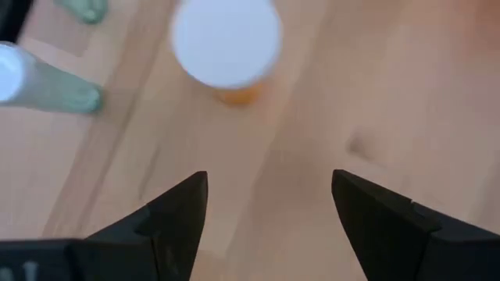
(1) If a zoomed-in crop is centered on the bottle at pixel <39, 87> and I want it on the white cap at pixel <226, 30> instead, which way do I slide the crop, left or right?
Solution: right
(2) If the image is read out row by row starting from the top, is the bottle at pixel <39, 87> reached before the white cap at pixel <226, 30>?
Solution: no
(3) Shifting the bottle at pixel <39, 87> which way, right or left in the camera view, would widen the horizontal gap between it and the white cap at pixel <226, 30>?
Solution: left
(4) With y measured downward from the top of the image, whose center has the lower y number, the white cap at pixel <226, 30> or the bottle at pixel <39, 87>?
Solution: the white cap
